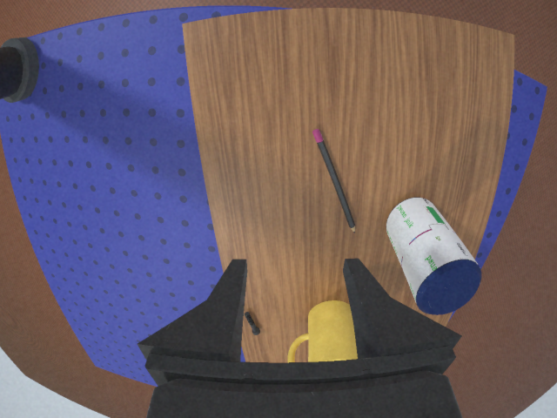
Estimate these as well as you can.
Q: Is the bolt at (251, 324) farther from the camera than the mug at (328, 333), or is it the other way around? Return JSON.
A: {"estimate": "bolt"}
Q: Distance of the pencil at (334, 178) from the lens? In cm, please. Return JSON.
A: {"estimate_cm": 29}
Q: Where along the depth axis is the can at (432, 257), counting from the camera? In cm, please. Return JSON.
A: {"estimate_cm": 22}
Q: Report the depth value at the spot at pixel (113, 56). In cm, please. Return JSON.
A: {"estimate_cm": 25}
Q: How far away from the viewer does the spot at pixel (513, 27) sit? In cm, please. Return JSON.
A: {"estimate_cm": 73}
Q: Is the distance from the camera to the spot at pixel (209, 67) smaller than the distance from the camera to the spot at pixel (40, 283)? Return JSON.
A: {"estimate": true}
Q: Which would the camera see as farther away: the spot at pixel (110, 12) or the spot at pixel (372, 257)? Return JSON.
A: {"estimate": "spot at pixel (110, 12)"}
Q: What's the distance from my viewpoint to the spot at pixel (544, 292)? In cm, please. Return JSON.
A: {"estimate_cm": 138}
